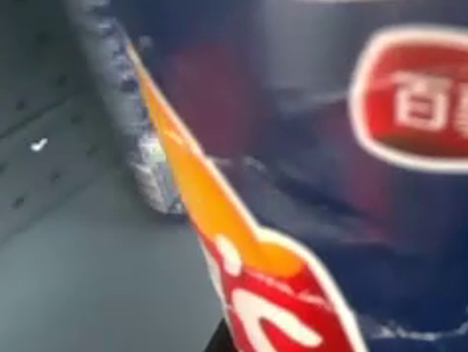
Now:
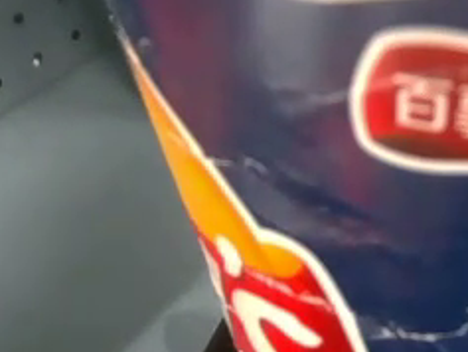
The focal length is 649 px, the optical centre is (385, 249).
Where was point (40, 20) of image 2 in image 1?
[57, 143]
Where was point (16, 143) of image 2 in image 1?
[36, 256]
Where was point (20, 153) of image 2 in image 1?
[40, 266]
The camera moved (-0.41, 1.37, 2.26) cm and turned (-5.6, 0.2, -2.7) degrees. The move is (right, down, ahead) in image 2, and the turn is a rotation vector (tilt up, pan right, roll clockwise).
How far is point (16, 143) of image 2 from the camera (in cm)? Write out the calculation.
Match in image 1: (36, 256)
Lens distortion: small
Without the rotation = (36, 256) rotated by (5.6, -0.2, 2.7) degrees = (33, 176)
Shift in y = 176 − 143 = 33 px
Pixels from centre = 176 − 249 = -73 px
Depth = (focal length × move down − pixels from centre × move ahead) ÷ shift = (649 × 1.37 − (-73) × 2.26) ÷ 33 = (889.13 − (-164.98)) ÷ 33 = 1054.11 ÷ 33 = 31.9 cm
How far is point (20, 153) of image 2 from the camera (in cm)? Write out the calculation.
Match in image 1: (40, 266)
Lens distortion: small
Without the rotation = (40, 266) rotated by (5.6, -0.2, 2.7) degrees = (37, 186)
Shift in y = 186 − 153 = 33 px
Pixels from centre = 186 − 249 = -63 px
Depth = (focal length × move down − pixels from centre × move ahead) ÷ shift = (649 × 1.37 − (-63) × 2.26) ÷ 33 = (889.13 − (-142.38)) ÷ 33 = 1031.51 ÷ 33 = 31.3 cm
